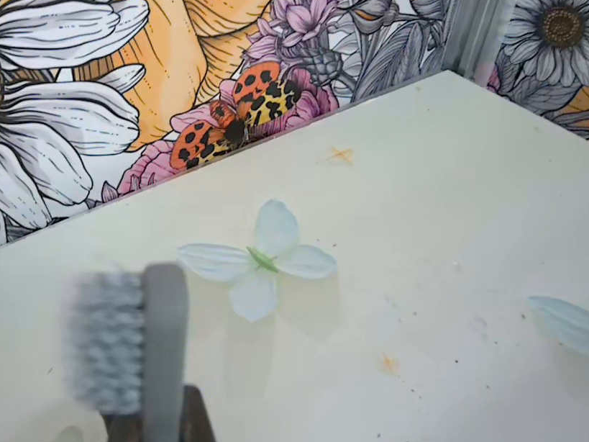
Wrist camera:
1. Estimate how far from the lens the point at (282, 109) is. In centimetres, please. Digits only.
51.7
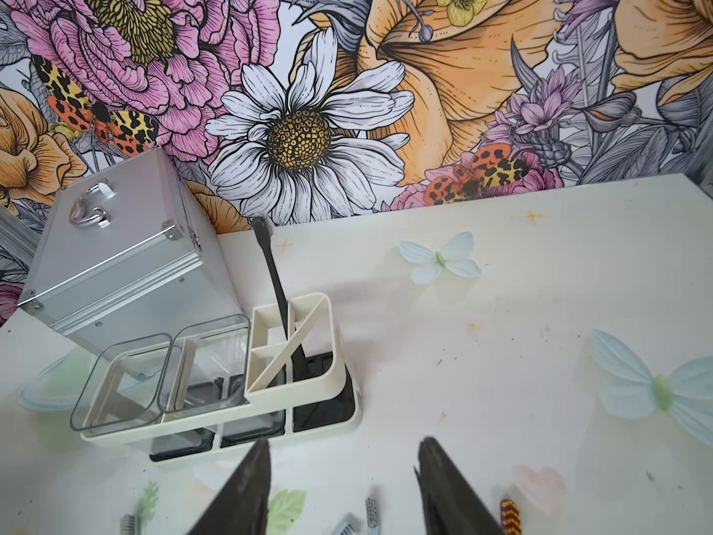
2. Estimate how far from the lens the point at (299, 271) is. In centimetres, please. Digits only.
45.1
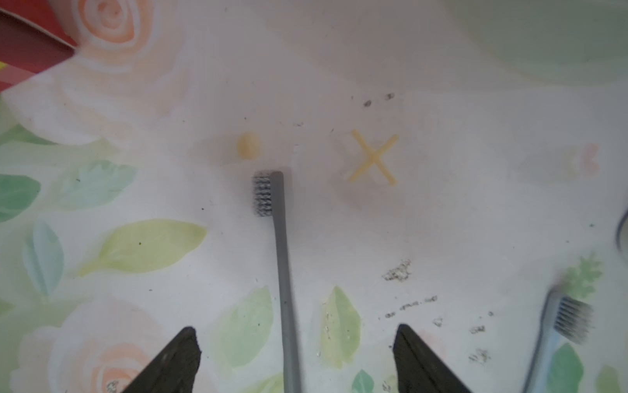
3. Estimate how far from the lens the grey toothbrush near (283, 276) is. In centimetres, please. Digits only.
13.8
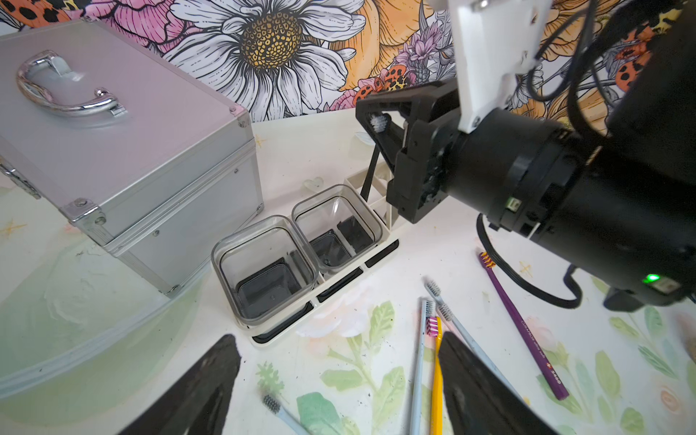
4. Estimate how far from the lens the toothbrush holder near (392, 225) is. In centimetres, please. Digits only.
25.0
